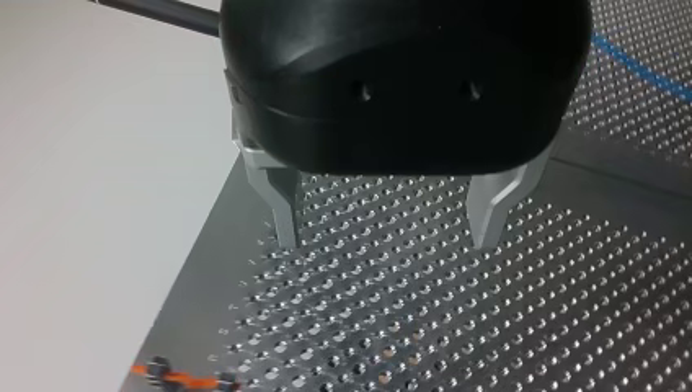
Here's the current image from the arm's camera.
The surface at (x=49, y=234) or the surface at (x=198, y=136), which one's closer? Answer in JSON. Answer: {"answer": "surface at (x=49, y=234)"}
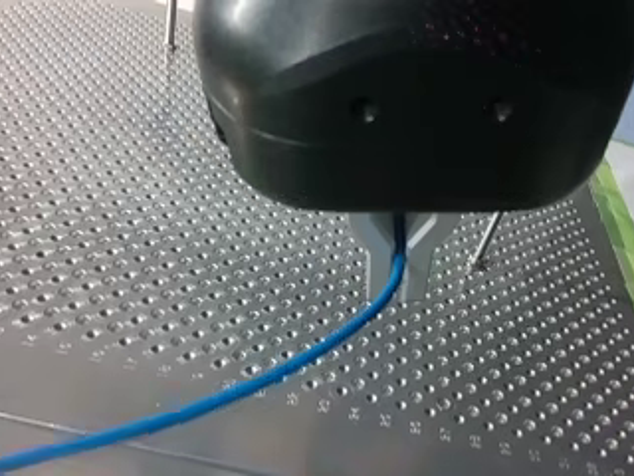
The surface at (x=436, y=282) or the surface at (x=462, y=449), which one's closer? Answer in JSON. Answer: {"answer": "surface at (x=462, y=449)"}
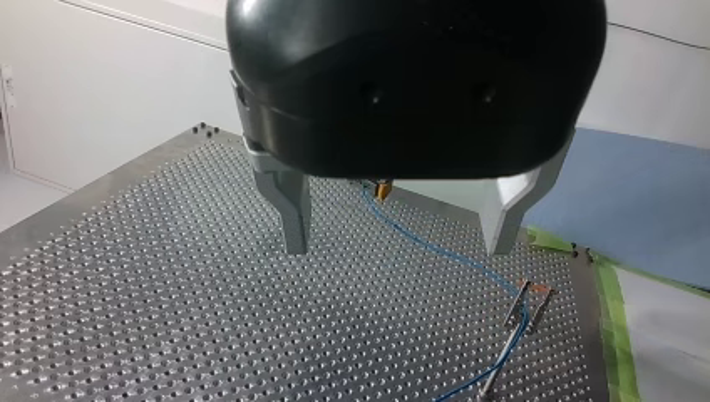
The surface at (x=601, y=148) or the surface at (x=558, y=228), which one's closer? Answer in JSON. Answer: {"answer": "surface at (x=558, y=228)"}
